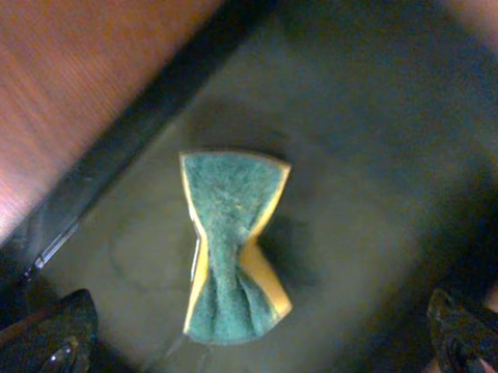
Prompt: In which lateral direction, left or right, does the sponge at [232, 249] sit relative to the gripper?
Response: left

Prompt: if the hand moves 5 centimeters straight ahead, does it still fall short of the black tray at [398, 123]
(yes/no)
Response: yes

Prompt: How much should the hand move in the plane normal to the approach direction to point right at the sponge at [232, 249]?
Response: left by 1.4 centimeters, down by 2.5 centimeters

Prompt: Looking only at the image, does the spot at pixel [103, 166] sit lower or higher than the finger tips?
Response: higher

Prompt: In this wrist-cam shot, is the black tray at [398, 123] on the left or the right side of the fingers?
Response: right

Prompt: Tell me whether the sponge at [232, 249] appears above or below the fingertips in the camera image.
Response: above

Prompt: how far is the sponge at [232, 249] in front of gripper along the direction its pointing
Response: about 6.0 centimeters

